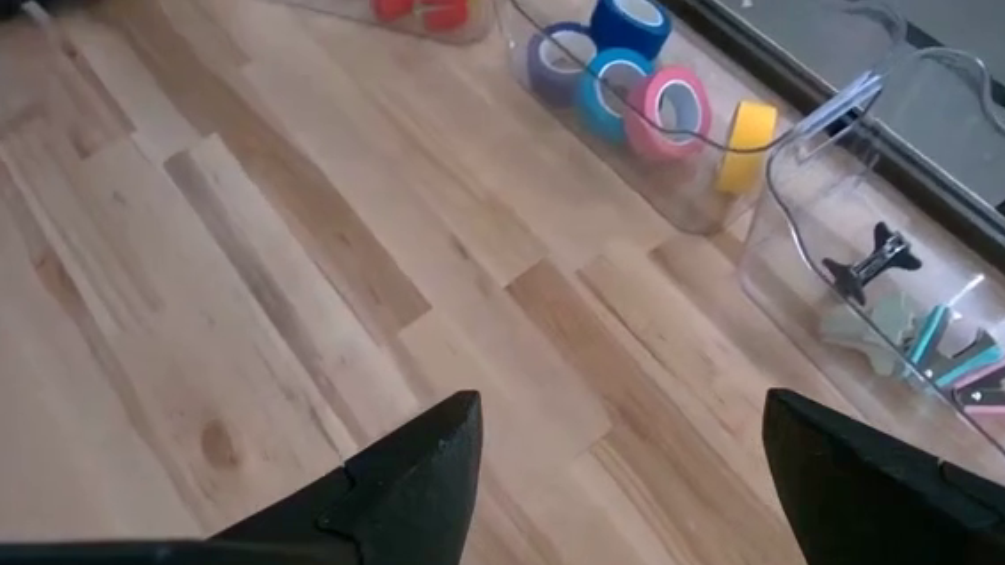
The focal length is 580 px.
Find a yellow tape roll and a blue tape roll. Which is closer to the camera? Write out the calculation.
Yellow tape roll: at (753, 118), depth ~ 37.7 cm
Blue tape roll: at (620, 66), depth ~ 41.5 cm
Comparison: 37.7 < 41.5
Closer to the camera: yellow tape roll
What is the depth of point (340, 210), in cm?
41.9
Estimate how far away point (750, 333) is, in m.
0.386
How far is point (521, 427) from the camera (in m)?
0.358
